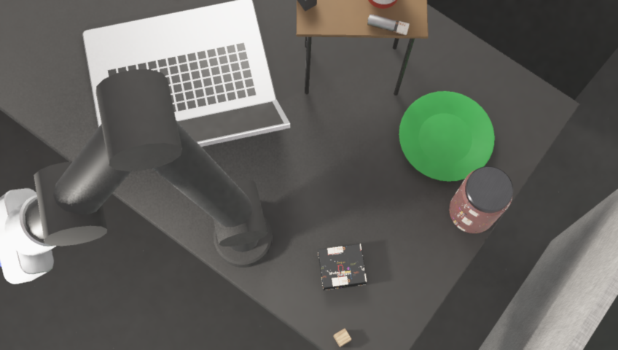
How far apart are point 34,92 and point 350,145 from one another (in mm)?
603

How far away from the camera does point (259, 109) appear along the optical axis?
156.1 cm

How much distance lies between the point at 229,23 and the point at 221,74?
0.106m

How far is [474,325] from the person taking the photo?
88.32 inches

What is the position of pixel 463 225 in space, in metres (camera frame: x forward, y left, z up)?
(1.532, -0.275, -0.090)

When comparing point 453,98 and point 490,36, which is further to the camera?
point 490,36

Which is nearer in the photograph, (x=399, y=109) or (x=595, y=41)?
(x=399, y=109)

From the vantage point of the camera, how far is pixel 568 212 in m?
2.339

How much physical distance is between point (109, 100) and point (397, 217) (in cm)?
77.7

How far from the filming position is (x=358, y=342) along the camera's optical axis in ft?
4.921

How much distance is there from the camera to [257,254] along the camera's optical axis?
1.507 m

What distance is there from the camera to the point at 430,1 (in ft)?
7.715

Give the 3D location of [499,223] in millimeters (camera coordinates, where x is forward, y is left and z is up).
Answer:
(2326, -513, -131)

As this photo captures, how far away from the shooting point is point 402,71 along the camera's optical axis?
1.535 m

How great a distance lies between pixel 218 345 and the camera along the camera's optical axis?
2215mm

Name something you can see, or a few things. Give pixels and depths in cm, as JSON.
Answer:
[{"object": "battery", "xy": [388, 24], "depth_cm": 137.1}, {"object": "laptop", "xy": [197, 68], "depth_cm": 163.4}]

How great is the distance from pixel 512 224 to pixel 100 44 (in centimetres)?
122.7

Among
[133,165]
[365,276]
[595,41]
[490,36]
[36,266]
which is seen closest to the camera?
[133,165]
